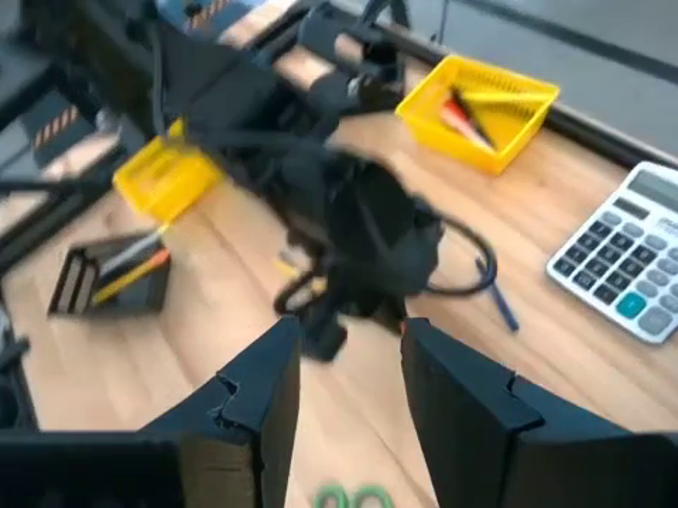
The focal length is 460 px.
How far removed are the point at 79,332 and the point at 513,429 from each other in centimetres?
68.0

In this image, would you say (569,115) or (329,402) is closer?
(329,402)

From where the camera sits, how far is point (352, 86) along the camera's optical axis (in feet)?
2.259

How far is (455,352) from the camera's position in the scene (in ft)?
0.283

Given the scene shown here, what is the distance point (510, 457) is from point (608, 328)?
0.444m

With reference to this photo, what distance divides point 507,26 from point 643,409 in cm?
186.3

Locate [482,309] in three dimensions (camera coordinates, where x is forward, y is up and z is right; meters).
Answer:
(0.482, -0.058, 0.147)

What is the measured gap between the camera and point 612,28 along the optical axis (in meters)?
1.725

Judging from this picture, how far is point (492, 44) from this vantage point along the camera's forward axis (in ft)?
6.092

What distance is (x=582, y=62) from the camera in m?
1.682

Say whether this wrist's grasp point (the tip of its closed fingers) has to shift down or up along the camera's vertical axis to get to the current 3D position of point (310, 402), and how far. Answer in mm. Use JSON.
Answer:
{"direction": "down", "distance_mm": 137}

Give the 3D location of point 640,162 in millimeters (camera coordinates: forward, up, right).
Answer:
(499, 96, 316)

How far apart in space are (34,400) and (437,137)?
62.0 cm

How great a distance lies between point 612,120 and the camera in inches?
60.41

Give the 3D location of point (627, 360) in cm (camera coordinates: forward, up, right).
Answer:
(42.3, -9.6, 25.8)

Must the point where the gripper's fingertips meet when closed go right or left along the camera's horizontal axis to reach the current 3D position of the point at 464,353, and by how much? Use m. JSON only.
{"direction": "right", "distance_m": 0.019}

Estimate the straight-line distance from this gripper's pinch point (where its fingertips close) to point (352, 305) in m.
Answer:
0.269

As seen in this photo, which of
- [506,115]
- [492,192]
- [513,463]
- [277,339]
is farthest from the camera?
[506,115]

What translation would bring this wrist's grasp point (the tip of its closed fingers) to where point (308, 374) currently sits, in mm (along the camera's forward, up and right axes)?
(387, -112, -38)

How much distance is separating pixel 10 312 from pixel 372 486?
1.989ft

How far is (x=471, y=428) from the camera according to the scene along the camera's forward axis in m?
0.073

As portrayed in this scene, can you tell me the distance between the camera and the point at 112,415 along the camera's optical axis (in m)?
0.536

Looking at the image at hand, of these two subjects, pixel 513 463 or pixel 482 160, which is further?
pixel 482 160

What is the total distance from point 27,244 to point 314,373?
559 millimetres

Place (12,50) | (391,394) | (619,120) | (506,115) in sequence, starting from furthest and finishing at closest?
(619,120), (12,50), (506,115), (391,394)

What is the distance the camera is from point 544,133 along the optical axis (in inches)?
22.46

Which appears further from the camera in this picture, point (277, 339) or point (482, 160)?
point (482, 160)
